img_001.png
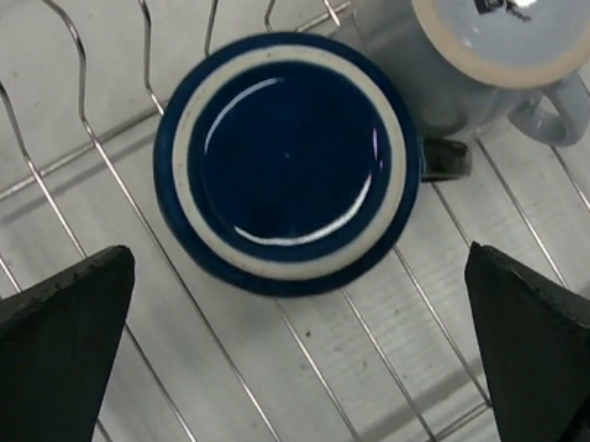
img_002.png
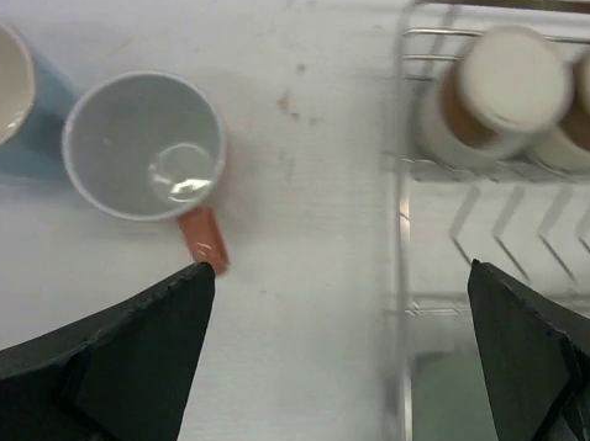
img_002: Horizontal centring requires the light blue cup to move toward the right.
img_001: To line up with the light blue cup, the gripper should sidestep right.
